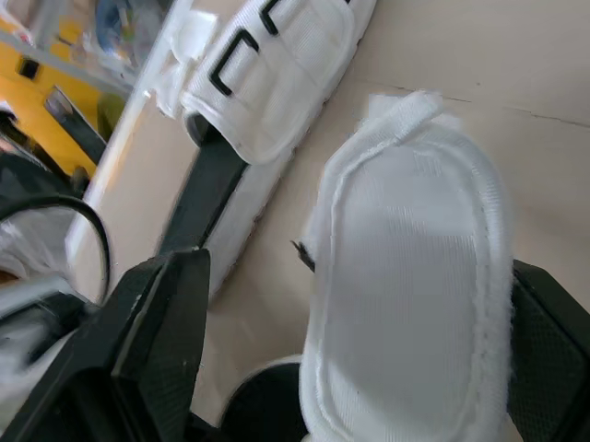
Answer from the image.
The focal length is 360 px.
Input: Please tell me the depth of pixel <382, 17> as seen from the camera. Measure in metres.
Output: About 0.222 m from the camera.
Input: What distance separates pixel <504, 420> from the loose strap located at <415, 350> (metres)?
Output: Somewhere around 0.021 m.
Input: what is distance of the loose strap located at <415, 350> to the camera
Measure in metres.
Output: About 0.081 m from the camera.
